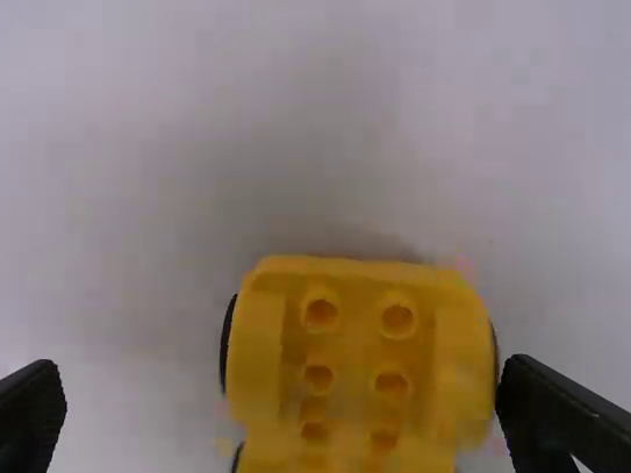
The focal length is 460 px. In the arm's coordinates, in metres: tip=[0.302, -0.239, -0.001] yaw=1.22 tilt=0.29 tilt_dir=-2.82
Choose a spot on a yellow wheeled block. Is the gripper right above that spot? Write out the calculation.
Yellow wheeled block: at (358, 374)
Spot straight below the gripper: (281, 384)
Error right in the picture ≈ 0.016 m
Error up in the picture ≈ 0.004 m
Picture right, in the arm's axes = (cos(yaw), sin(yaw)) = (cos(1.22), sin(1.22)) = (0.344, 0.939)
Picture up, in the arm's axes = (-sin(yaw), cos(yaw)) = (-0.939, 0.344)
Move = error right * picture right + error up * picture up = 0.016 * (0.344, 0.939) + 0.004 * (-0.939, 0.344) = (0.002, 0.016) m
Target = tip + move = (0.302, -0.239) + (0.002, 0.016) = (0.304, -0.223) m
Length of the move = sqrt(0.002^2 + 0.016^2) = 0.016 m
Lined up (within 0.02 m)? 0.016 < 0.02, so yes
